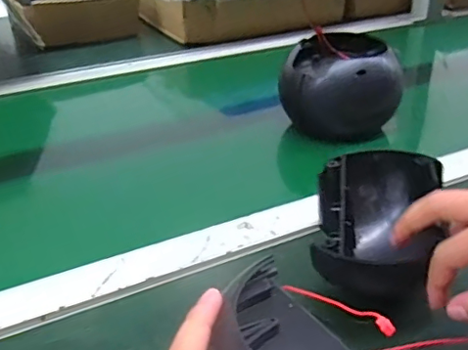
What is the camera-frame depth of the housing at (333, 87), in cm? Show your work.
Opposite edges: (278, 87), (404, 87)
Real size across the view ≈ 13.6 cm
Size in pixels = 404 - 278 = 126 px
Focal length ≈ 560 px
Depth = focal length * real size / size in pixels = 560 * 13.6 / 126 = 60.4 cm
